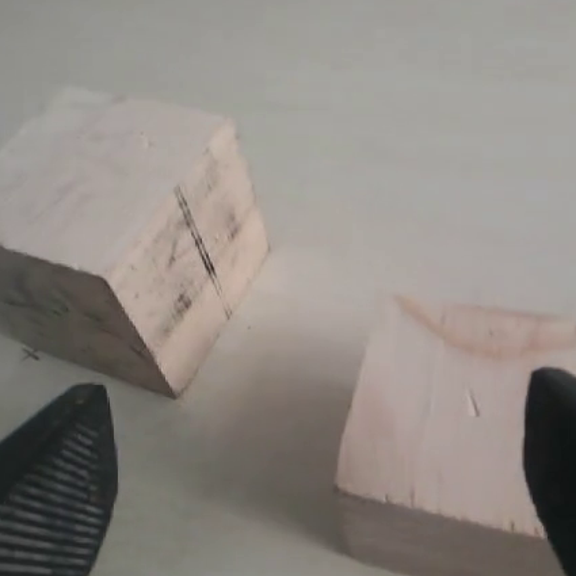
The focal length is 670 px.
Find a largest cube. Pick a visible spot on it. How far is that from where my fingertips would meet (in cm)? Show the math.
Where the fingertips would meet: pixel (315, 426), depth: about 12.0 cm
Largest cube: pixel (107, 240), depth: about 20.7 cm
Forward = object depth - fingertip depth = 20.7 - 12.0 = 8.7 cm
Right of the fingertips: about -6.3 cm
Down from the fingertips: about -3.3 cm
Total distance = sqrt(forward^2 + right^2 + down^2) = sqrt(8.7^2 + (-6.3)^2 + (-3.3)^2) = 11.2 cm
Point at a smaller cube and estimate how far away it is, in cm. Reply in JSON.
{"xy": [458, 415], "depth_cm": 16.8}
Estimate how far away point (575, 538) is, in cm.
10.1
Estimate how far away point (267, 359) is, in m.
0.261
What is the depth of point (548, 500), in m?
0.110
